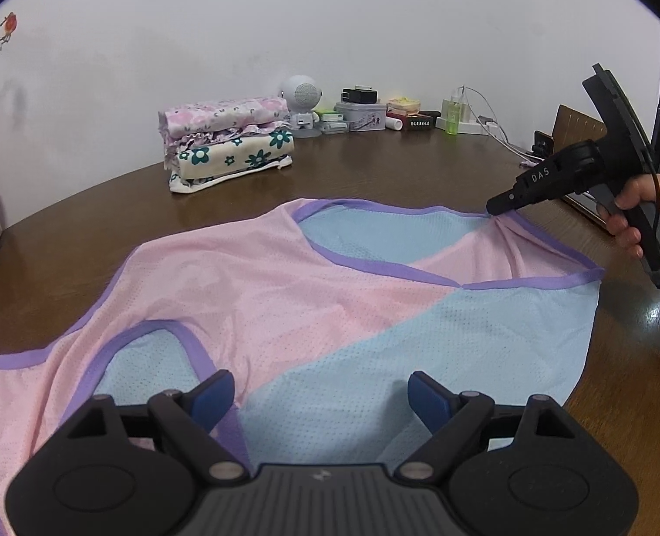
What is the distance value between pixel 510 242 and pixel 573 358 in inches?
5.69

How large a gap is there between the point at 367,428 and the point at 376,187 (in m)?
0.313

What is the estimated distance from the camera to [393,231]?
0.296 m

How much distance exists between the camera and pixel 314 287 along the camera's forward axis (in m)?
0.225

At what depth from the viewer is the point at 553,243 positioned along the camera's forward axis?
0.301 m

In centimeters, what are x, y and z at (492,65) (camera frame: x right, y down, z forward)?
(58.5, -75.3, 89.8)

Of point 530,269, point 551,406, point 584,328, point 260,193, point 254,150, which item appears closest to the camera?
point 551,406

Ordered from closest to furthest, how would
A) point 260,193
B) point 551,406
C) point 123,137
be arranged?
point 551,406 → point 260,193 → point 123,137

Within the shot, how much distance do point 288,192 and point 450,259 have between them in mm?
209

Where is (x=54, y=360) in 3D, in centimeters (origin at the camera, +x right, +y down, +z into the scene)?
(-18.5, 5.6, 15.1)

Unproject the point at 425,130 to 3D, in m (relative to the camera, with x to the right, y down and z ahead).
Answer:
(0.241, -0.355, 0.751)

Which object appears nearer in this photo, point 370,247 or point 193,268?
point 193,268

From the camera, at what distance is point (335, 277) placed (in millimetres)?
237

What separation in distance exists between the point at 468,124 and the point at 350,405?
85.2 cm

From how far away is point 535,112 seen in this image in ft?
3.910

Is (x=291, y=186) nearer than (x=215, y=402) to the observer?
No

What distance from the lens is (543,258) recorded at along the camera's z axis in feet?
0.887

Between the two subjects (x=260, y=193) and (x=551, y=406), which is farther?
(x=260, y=193)

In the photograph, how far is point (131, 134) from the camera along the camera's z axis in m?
0.485

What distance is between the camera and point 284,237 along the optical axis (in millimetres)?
264

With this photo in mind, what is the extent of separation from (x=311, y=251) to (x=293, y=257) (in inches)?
0.59

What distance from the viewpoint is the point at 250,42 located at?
520 mm

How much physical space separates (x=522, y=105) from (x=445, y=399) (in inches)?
59.06
